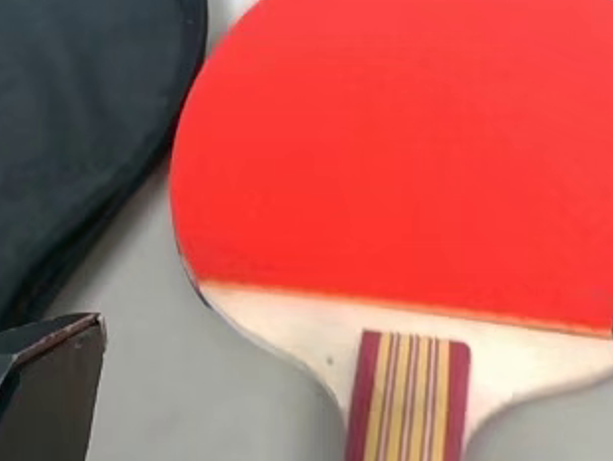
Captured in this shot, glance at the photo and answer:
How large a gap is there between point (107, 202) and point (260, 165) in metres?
0.044

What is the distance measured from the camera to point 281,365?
0.198 meters

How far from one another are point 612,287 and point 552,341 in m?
0.020

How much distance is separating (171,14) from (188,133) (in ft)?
0.188

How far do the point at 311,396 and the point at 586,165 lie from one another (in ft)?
0.322

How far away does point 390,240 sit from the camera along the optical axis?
0.208 metres

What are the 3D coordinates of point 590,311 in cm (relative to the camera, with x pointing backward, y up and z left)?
(-19.3, -2.0, -6.9)

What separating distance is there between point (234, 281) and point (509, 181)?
8.0cm

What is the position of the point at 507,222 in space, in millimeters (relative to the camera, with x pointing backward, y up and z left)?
(-209, 2, -53)

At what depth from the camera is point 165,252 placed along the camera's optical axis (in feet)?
0.715

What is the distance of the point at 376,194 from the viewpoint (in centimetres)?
21.5

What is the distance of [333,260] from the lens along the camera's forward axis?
205mm

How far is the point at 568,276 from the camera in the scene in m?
0.199

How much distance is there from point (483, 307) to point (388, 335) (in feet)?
0.084

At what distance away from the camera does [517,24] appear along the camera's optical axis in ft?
0.807

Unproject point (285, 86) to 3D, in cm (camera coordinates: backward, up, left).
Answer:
(-23.7, 4.3, 0.6)

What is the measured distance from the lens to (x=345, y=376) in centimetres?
19.1

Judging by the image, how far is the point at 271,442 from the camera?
0.612 feet
